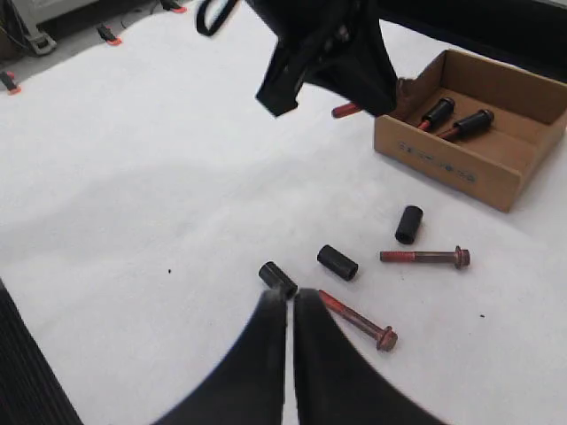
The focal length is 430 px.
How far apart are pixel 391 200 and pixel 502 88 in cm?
19.8

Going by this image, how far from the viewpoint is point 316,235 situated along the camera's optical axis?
16.44 inches

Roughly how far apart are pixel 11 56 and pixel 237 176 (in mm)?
2381

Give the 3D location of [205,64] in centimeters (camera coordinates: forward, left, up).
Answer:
(64.4, 12.2, 19.1)

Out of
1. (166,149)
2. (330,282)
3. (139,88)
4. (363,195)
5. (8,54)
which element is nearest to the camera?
(330,282)

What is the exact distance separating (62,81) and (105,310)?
0.418m

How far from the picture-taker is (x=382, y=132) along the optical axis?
1.501 feet

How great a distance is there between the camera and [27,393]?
348 mm

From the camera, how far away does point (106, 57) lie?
0.685 metres

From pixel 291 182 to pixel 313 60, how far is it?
20.4cm

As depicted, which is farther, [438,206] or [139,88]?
[139,88]

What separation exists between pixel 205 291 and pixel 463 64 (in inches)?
15.28

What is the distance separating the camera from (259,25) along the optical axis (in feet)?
2.307

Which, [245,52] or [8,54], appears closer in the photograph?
[245,52]

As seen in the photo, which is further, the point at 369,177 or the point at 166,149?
the point at 166,149

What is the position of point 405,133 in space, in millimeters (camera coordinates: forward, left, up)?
(435, -119, 60)

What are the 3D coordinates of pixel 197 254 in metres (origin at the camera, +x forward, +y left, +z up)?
(0.418, 0.087, -0.060)

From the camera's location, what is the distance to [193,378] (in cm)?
34.1

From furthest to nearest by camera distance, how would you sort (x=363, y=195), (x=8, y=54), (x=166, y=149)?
(x=8, y=54), (x=166, y=149), (x=363, y=195)

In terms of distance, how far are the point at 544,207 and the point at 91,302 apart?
430mm

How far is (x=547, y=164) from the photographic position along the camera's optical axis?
0.447 m

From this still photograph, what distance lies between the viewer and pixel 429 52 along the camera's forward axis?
1.968ft

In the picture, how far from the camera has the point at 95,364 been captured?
35.8cm
